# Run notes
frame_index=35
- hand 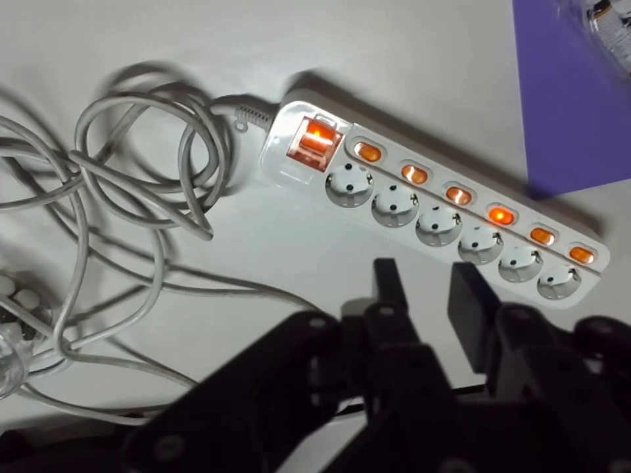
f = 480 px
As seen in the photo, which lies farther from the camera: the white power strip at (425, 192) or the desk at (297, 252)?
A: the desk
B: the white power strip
A
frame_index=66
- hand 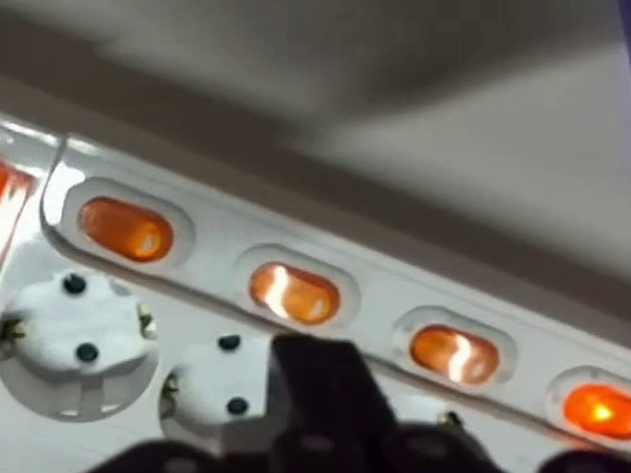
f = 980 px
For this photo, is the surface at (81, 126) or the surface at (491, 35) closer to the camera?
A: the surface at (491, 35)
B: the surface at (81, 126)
B
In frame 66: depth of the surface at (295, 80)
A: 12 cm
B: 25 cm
B
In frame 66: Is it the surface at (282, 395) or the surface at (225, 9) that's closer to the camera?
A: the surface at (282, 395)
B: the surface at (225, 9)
A
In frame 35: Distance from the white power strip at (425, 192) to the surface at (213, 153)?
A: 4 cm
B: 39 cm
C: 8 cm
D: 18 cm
D
